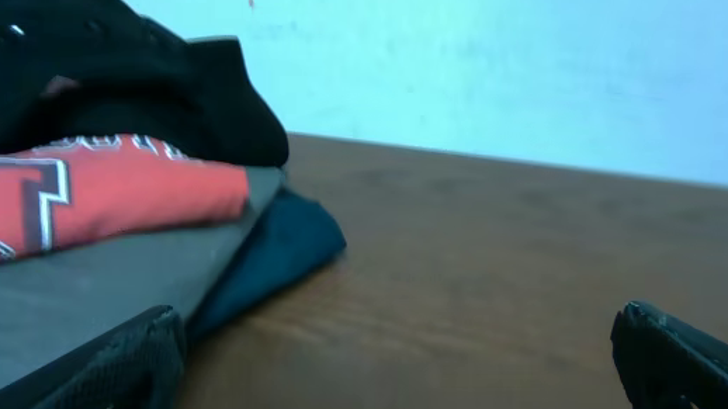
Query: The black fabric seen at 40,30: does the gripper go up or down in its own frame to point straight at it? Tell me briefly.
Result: The gripper should go up.
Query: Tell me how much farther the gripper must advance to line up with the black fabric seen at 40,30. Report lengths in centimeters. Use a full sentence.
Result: The fingertips would come level with the black fabric seen at 40,30 after a forward move of 18.0 centimeters.
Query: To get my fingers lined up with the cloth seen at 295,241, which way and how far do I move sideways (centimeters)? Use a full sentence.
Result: The left/right displacement of the cloth seen at 295,241 relative to the tool tip is 7.9 centimeters to the left.
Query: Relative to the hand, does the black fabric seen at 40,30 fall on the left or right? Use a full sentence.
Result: To grasp the black fabric seen at 40,30, the jaws have to slide left.
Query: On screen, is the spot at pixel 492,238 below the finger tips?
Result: No.
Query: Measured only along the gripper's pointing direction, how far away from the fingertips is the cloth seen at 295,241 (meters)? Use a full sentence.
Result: Along the tool axis, the cloth seen at 295,241 sits beyond the tool tip by 0.215 meters.
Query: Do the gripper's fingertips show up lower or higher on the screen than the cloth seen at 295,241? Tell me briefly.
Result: The gripper's fingertips are lower in the image.
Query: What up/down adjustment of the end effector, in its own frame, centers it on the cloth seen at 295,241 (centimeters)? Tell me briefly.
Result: Go 13.1 centimeters down.
